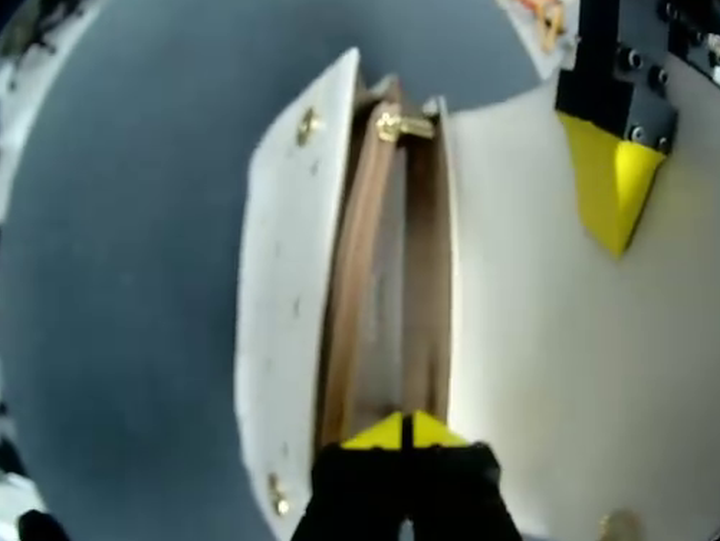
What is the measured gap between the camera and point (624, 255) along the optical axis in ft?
0.226

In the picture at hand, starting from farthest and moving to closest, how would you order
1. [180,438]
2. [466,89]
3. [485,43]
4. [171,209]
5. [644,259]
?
[485,43] → [466,89] → [171,209] → [180,438] → [644,259]

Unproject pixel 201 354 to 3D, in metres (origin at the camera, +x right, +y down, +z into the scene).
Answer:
(-0.107, 0.052, 0.179)

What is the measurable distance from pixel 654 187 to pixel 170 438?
0.908 ft

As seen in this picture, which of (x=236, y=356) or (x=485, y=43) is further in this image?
(x=485, y=43)

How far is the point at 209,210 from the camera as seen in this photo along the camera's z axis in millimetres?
196

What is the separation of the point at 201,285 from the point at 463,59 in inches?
14.83

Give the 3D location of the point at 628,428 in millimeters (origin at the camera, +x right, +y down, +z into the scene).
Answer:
(85, 50, 60)

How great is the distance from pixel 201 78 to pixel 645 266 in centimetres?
31.7

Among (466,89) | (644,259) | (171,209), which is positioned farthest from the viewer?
(466,89)

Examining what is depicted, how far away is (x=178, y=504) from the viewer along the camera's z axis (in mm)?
147

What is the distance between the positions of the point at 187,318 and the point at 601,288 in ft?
0.726

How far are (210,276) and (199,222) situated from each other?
40 mm

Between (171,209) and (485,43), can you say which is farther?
(485,43)

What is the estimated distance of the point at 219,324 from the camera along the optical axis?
7.33 inches

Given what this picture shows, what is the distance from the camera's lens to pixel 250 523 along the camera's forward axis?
0.160 metres

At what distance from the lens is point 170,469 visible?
0.502 feet

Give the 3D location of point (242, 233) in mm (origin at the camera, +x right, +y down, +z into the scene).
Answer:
(-82, -26, 200)

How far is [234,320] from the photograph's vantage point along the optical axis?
19.0 cm

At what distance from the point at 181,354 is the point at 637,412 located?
9.33 inches

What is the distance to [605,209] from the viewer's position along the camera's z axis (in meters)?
0.068

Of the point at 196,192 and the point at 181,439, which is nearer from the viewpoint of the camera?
the point at 181,439

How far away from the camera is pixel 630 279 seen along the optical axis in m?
0.067
